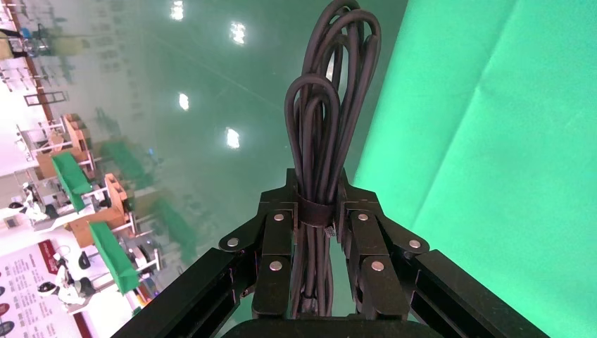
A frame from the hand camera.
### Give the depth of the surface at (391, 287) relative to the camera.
0.087m

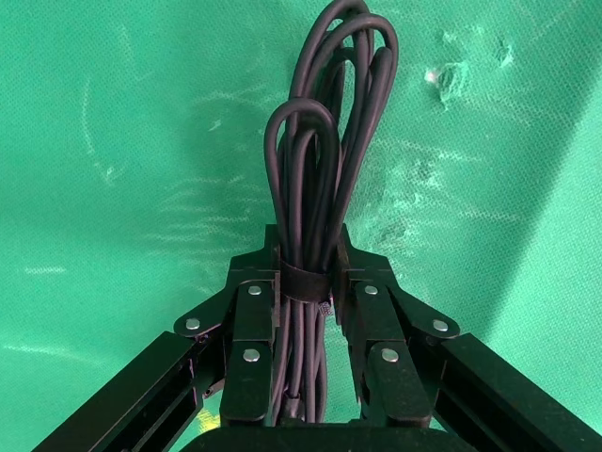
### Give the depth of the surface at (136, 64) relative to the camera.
0.157m

